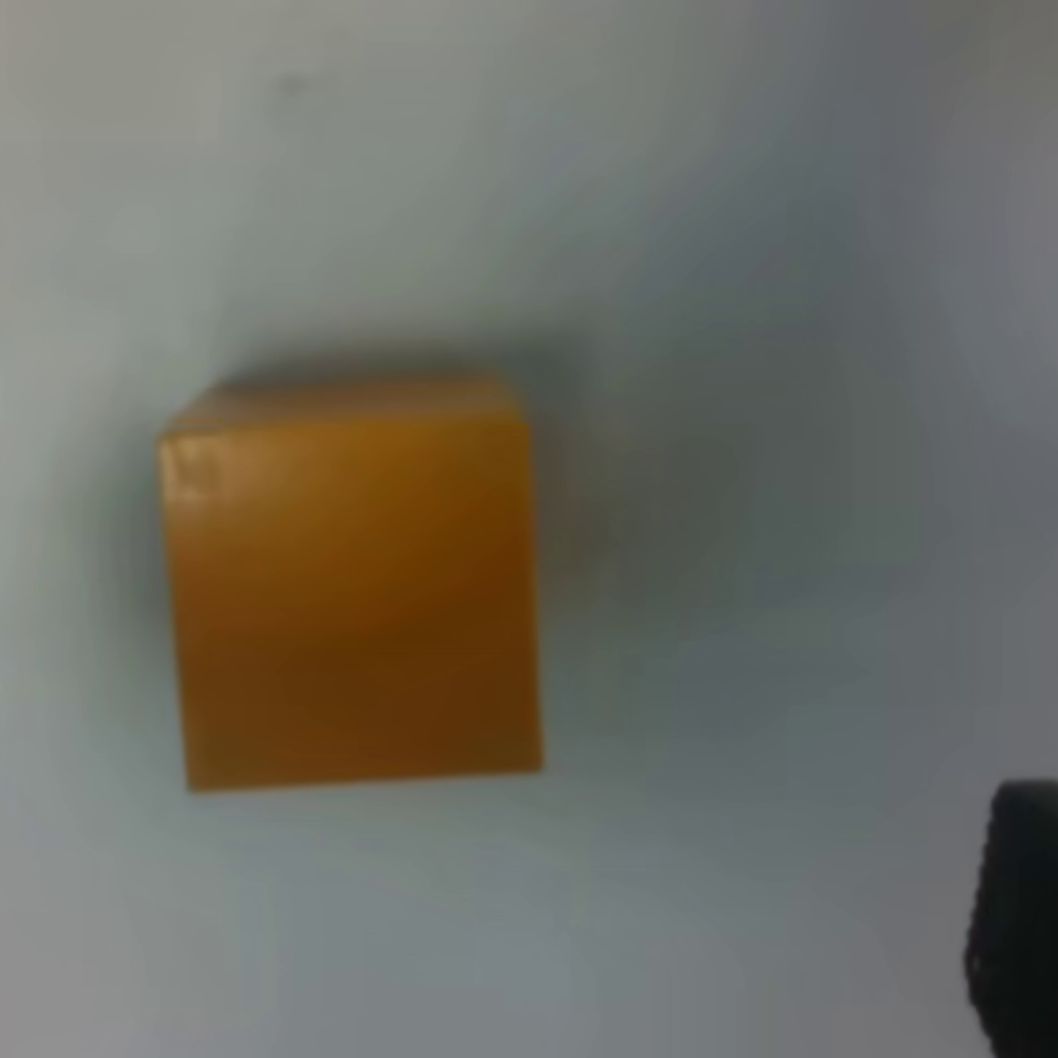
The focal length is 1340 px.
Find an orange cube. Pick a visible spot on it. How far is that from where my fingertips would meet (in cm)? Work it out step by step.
Where the fingertips would meet: at (396, 864), depth ~ 12.0 cm
Orange cube: at (353, 583), depth ~ 14.2 cm
Forward = object depth - fingertip depth = 14.2 - 12.0 = 2.2 cm
Right of the fingertips ~ -0.4 cm
Down from the fingertips ~ -2.4 cm
Straight-line distance = sqrt(forward**2 + right**2 + down**2) = sqrt(2.2**2 + (-0.4)**2 + (-2.4)**2) = 3.3 cm
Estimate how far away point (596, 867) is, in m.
0.183
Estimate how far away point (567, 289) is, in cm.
16.8
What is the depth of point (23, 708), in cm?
17.7
